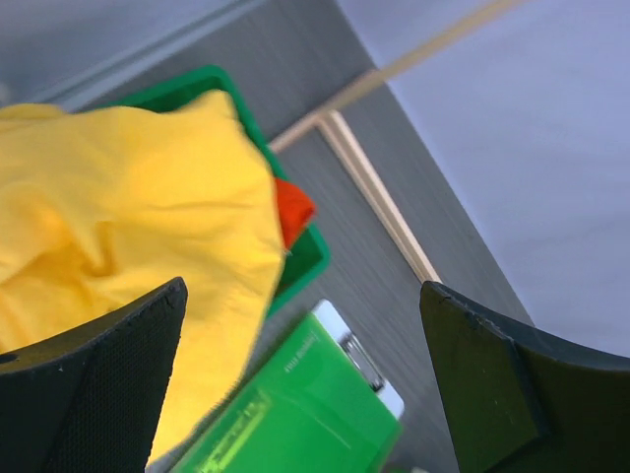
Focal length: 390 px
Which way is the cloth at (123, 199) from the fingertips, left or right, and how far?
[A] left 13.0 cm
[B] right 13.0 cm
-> A
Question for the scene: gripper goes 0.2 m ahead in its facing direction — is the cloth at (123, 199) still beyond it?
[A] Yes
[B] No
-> B
